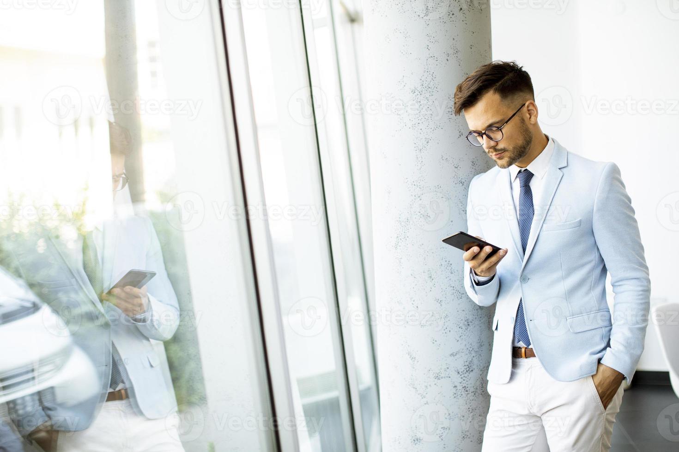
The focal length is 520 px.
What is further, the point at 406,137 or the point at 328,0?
the point at 328,0

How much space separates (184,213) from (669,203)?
460 cm

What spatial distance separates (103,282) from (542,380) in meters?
1.32

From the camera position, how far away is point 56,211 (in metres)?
1.16

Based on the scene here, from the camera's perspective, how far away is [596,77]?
15.6ft

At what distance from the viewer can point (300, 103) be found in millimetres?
2424

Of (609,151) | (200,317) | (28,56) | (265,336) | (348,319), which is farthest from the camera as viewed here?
(609,151)

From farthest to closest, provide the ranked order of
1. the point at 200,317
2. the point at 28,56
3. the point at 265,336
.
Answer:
1. the point at 265,336
2. the point at 200,317
3. the point at 28,56

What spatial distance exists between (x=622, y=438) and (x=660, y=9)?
3551mm

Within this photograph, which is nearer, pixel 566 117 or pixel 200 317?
pixel 200 317

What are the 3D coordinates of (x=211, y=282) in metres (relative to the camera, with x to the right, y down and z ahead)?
(-0.41, 0.18, 1.64)

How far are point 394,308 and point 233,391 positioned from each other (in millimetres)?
691

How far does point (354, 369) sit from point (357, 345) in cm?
41

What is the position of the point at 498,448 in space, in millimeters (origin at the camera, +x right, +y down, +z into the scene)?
(528, 742, 1721)

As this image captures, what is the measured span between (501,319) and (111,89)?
1.39m

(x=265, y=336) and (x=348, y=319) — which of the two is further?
(x=348, y=319)

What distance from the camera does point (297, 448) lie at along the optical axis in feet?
6.47

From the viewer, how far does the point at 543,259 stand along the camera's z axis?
165cm

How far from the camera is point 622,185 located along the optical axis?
1603 mm

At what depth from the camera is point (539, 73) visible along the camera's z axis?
5.01 metres

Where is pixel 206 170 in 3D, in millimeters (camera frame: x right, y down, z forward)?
(-422, -175, 1637)

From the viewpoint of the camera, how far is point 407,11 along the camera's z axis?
1921 mm

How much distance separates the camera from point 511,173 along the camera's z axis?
178 cm
